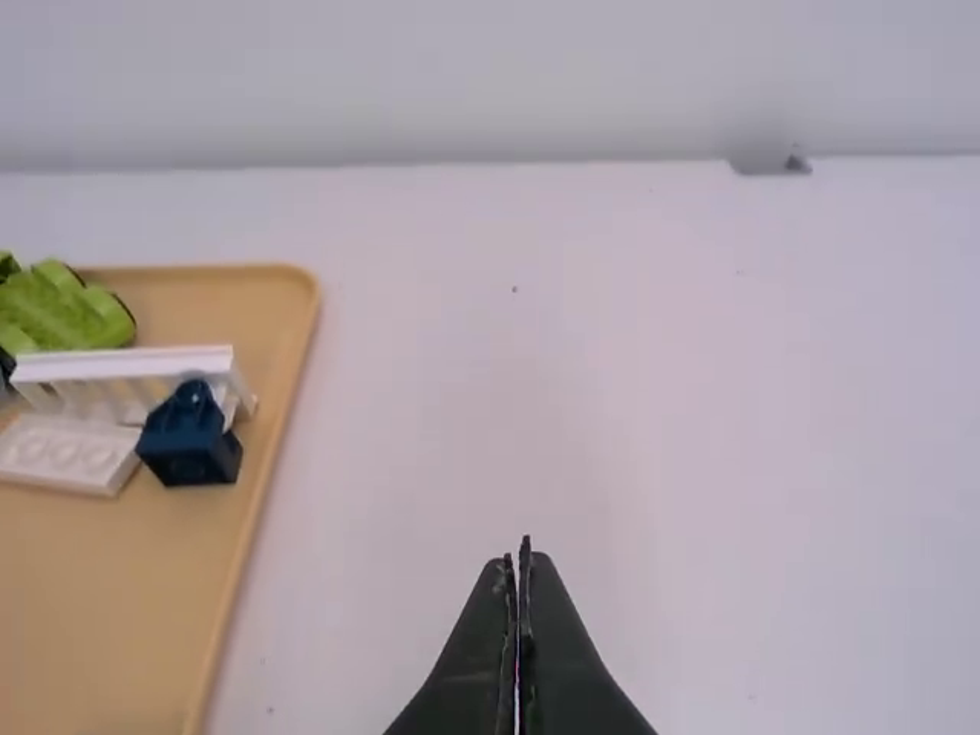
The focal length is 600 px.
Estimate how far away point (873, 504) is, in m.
0.270
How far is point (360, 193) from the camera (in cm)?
46.7
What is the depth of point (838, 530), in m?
0.260
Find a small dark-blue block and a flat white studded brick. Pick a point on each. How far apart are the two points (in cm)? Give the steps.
Small dark-blue block: at (190, 438), depth ≈ 25.0 cm
Flat white studded brick: at (63, 454), depth ≈ 26.8 cm
Gap across the image ≈ 6.9 cm
Depth gap = 26.8 - 25.0 = 1.8 cm
Distance = √(gap across the image² + depth gap²) = √(6.9² + 1.8²) = 7.1 cm
